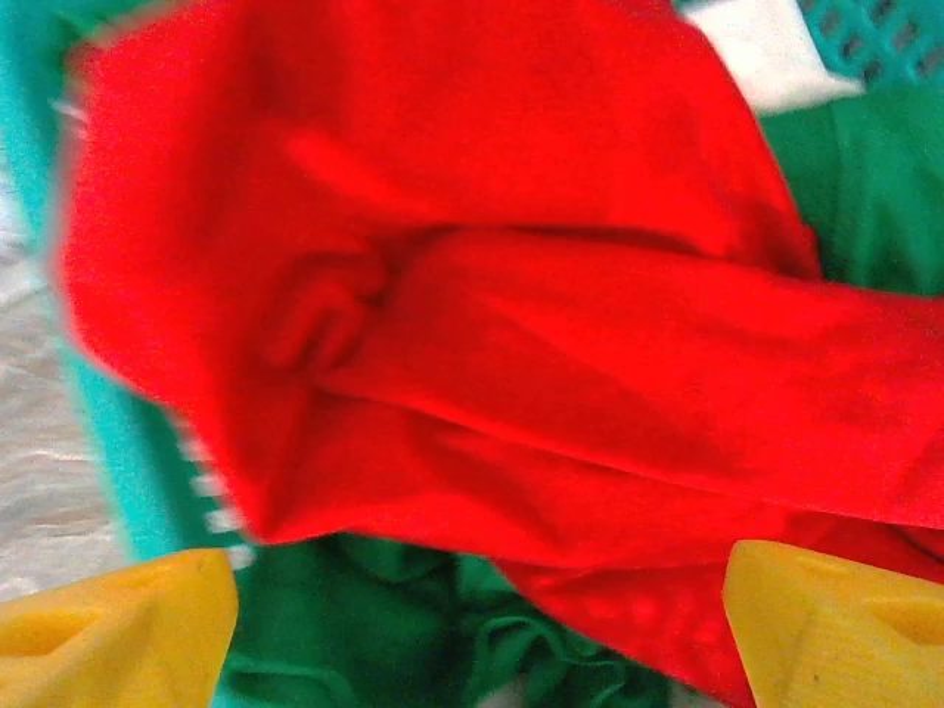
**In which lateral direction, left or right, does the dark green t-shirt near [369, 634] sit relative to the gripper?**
left

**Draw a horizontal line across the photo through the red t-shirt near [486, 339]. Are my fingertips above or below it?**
below

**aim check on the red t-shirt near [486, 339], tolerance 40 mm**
yes

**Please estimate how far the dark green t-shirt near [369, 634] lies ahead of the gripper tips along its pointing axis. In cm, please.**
around 3.7 cm

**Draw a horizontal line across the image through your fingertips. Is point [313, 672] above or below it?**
below

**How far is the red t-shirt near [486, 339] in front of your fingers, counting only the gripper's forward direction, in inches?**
around 2.3 in

